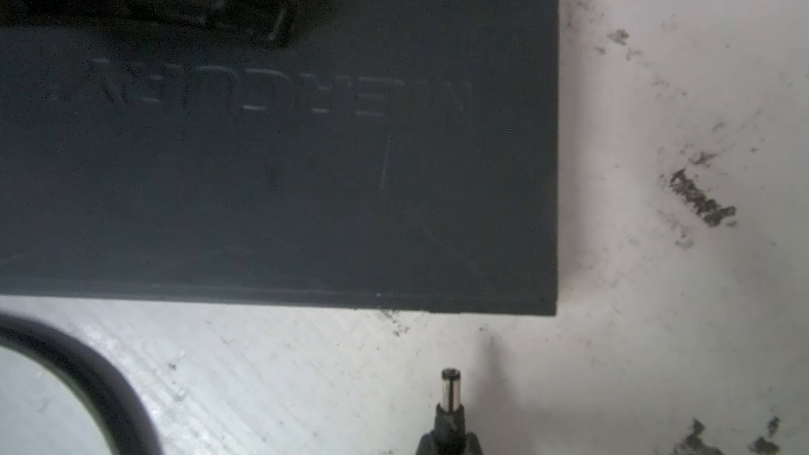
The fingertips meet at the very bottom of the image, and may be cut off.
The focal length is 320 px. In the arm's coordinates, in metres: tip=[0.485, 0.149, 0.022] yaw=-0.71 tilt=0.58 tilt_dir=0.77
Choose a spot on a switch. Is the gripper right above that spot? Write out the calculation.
Switch: pixel (270, 174)
Spot straight below the gripper: (444, 436)
Gap right in the picture ≈ -0.046 m
Gap up in the picture ≈ 0.072 m
Picture right, in the arm's axes = (cos(yaw), sin(yaw)) = (cos(-0.71), sin(-0.71)) = (0.758, -0.652)
Picture up, in the arm's axes = (-sin(yaw), cos(yaw)) = (0.652, 0.758)
Move = gap right × picture right + gap up × picture up = -0.046 × (0.758, -0.652) + 0.072 × (0.652, 0.758) = (0.012, 0.085) m
New position = tip + move = (0.485, 0.149) + (0.012, 0.085) = (0.497, 0.234) m
Length of the move = √(0.012² + 0.085²) = 0.086 m
Lined up (within 0.02 m)? 0.086 ≥ 0.02, so no
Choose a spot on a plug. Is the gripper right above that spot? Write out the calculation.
Plug: pixel (449, 388)
Spot straight below the gripper: (444, 436)
Gap right in the picture ≈ 0.001 m
Gap up in the picture ≈ 0.019 m
Picture right, in the arm's axes = (cos(yaw), sin(yaw)) = (cos(-0.71), sin(-0.71)) = (0.758, -0.652)
Picture up, in the arm's axes = (-sin(yaw), cos(yaw)) = (0.652, 0.758)
Move = gap right × picture right + gap up × picture up = 0.001 × (0.758, -0.652) + 0.019 × (0.652, 0.758) = (0.013, 0.014) m
New position = tip + move = (0.485, 0.149) + (0.013, 0.014) = (0.498, 0.163) m
Length of the move = √(0.013² + 0.014²) = 0.019 m
Lined up (within 0.02 m)? 0.019 < 0.02, so yes
